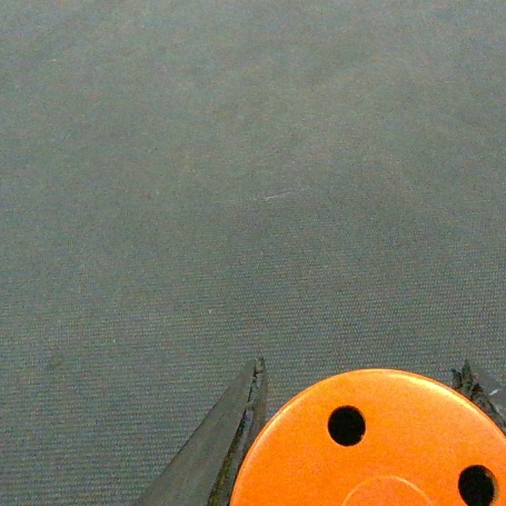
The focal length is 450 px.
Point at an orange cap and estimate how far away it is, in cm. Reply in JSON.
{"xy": [371, 436], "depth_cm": 6.8}
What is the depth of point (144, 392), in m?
0.24
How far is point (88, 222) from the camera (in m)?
0.32
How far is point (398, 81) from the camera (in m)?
0.39
